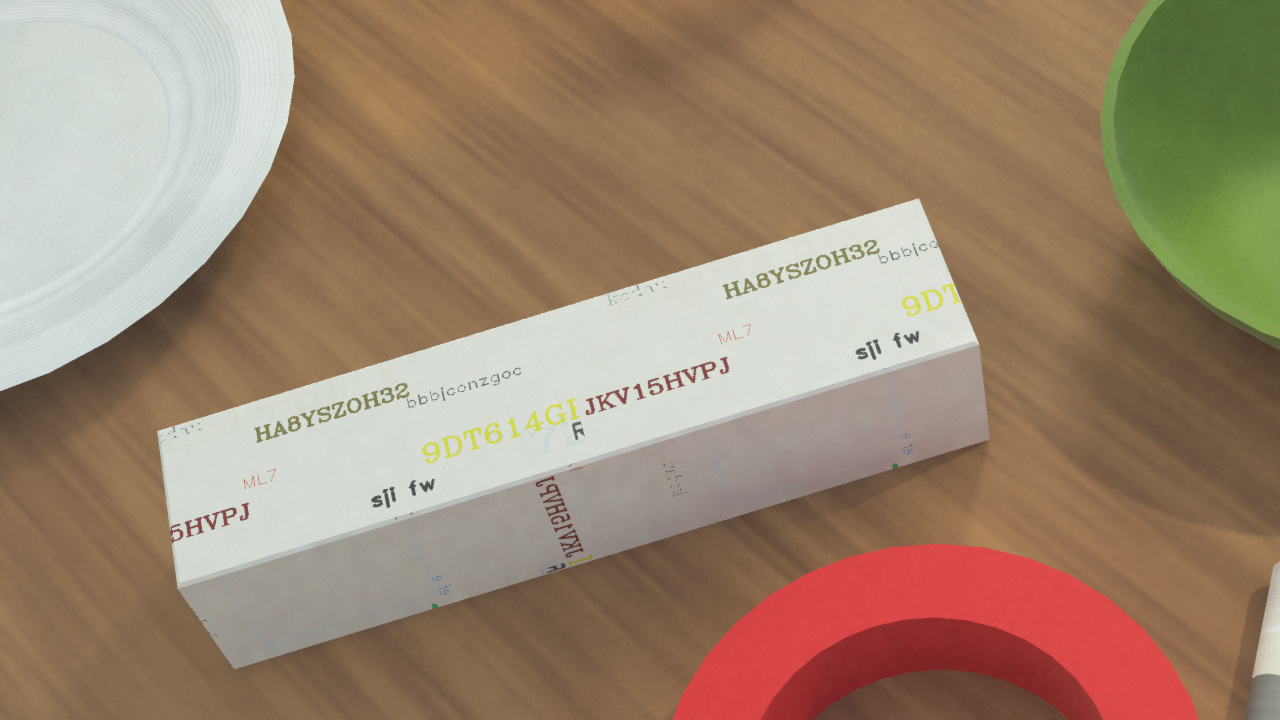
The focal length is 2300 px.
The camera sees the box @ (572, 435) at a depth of 51.2 centimeters.
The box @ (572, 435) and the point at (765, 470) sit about 4.7 centimeters from each other.
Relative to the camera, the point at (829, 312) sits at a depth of 51.8 centimeters.
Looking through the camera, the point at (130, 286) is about 59.8 centimeters away.
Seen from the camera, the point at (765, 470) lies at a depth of 52.6 centimeters.
